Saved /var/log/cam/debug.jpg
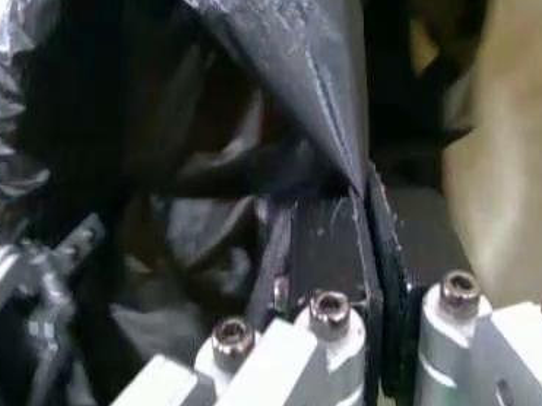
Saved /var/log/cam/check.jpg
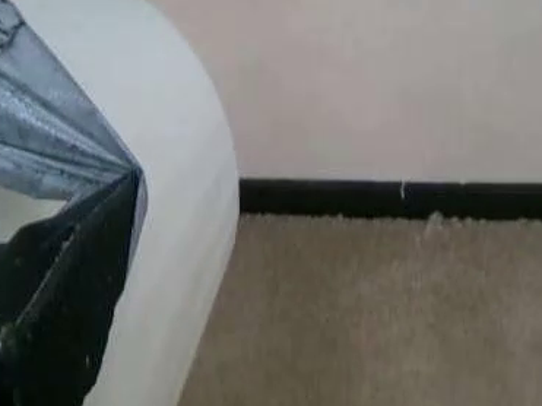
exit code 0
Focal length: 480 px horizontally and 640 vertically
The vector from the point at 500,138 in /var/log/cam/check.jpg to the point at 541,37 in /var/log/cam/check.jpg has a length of 11 centimetres.
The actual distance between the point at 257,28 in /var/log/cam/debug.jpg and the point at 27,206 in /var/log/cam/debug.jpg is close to 13 centimetres.
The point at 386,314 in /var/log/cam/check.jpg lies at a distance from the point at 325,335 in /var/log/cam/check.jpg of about 8 centimetres.
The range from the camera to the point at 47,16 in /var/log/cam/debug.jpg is 19 centimetres.
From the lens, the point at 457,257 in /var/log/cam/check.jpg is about 62 centimetres away.
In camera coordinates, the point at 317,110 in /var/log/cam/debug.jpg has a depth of 12 centimetres.
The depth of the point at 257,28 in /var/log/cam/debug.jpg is 12 centimetres.
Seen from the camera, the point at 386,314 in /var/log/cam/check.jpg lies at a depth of 60 centimetres.
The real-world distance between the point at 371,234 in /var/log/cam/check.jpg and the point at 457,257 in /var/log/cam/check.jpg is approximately 12 centimetres.
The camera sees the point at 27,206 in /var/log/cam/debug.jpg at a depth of 20 centimetres.
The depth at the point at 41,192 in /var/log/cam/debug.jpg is 21 centimetres.
